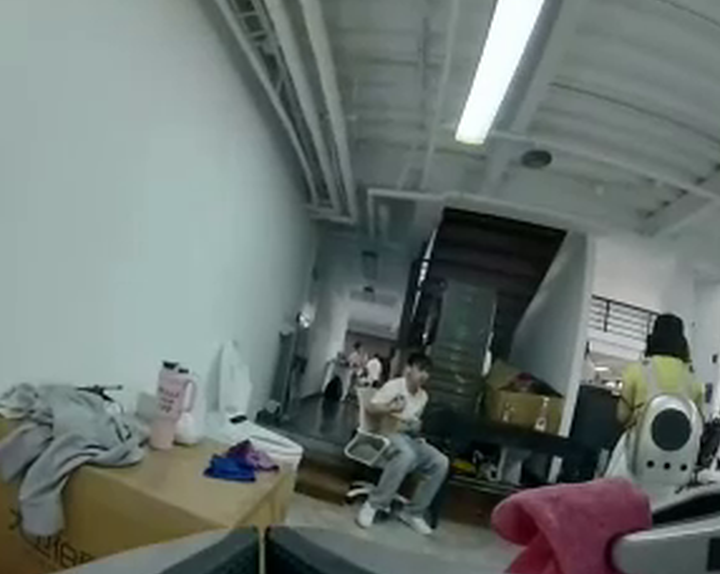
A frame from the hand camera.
Q1. Where along the depth axis is the surface at (605,285), counting from the camera? No need to be exact. Don't use digits.
A1. three hundred seventy-eight centimetres

Q2. Tell me the depth offset from the surface at (285,386) to the surface at (534,253). No need to be exact. Don't use digits.
A2. fifty-seven centimetres

Q3. distance camera the surface at (388,169)
No need to be exact. Don't use digits.
A3. three hundred fifty-three centimetres

